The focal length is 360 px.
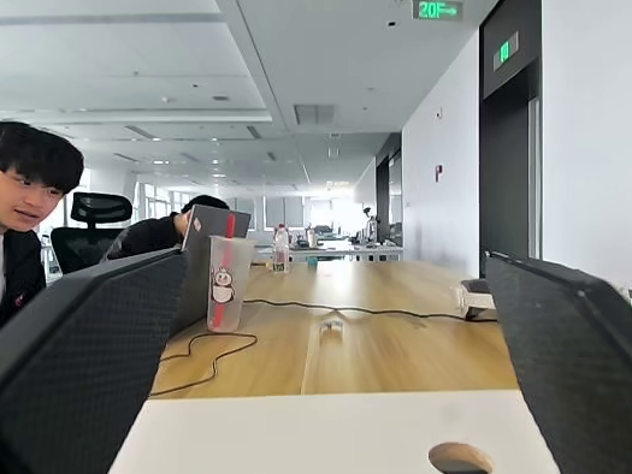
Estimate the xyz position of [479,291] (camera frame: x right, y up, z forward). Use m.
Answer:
(0.301, -0.101, 0.646)

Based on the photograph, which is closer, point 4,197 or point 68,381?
point 68,381

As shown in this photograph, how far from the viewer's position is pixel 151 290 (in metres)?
0.081

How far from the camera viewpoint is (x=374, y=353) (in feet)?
1.749

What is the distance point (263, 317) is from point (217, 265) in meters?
0.176

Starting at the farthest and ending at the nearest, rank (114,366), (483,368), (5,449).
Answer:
(483,368) → (114,366) → (5,449)

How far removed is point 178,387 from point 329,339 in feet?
0.782

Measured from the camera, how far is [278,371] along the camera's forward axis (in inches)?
19.01

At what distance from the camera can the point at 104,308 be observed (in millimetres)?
65

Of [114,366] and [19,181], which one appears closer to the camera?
[114,366]

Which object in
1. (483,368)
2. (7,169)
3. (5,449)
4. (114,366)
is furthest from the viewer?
(7,169)

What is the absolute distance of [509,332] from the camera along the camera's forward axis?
0.266ft

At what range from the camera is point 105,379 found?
66 mm

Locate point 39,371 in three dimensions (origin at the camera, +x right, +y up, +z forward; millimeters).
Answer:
(-37, -18, 52)

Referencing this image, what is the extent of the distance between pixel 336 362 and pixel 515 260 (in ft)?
1.501

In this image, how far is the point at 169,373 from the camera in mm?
493

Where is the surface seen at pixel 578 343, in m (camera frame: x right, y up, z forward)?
(0.043, -0.018, 0.057)

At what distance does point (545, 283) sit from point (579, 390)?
0.019 m

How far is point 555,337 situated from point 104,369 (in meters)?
0.080

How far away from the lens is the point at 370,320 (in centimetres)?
70.8

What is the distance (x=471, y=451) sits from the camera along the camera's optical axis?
0.948 ft

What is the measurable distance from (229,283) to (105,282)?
58.6cm

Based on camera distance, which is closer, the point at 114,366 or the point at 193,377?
the point at 114,366
